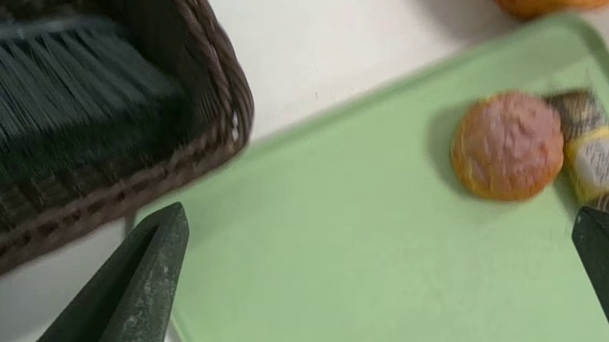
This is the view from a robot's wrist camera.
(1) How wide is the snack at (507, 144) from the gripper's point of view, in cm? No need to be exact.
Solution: That'd be about 7 cm.
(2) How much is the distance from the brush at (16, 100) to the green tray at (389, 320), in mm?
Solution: About 244 mm.
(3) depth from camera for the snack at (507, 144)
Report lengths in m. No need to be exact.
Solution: Around 0.32 m.
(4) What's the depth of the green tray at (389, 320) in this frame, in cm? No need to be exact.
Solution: The depth is 34 cm.
